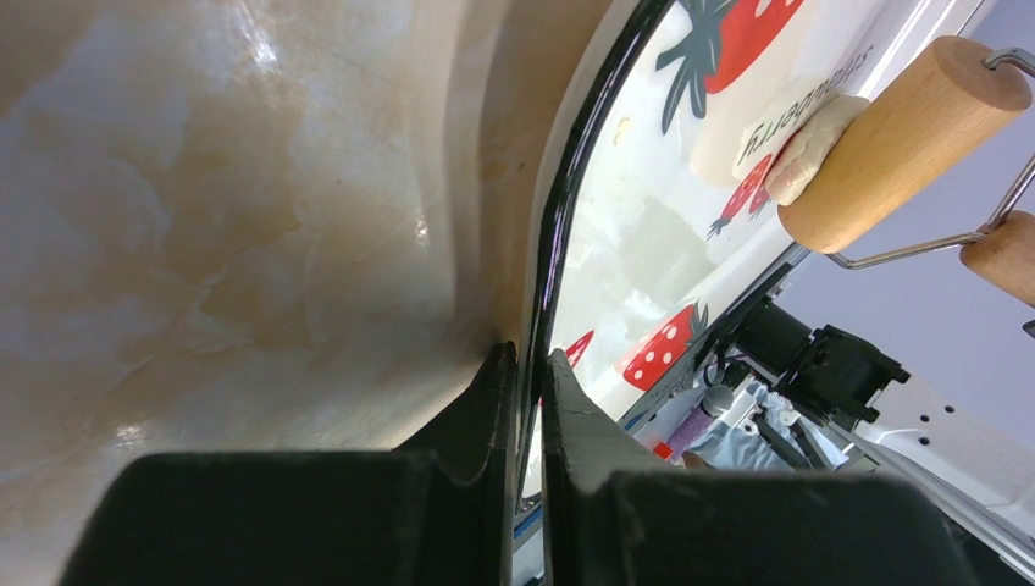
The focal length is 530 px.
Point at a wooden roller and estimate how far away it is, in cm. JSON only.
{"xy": [950, 100], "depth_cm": 18.7}
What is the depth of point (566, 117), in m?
0.099
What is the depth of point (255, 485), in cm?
3.3
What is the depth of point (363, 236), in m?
0.080
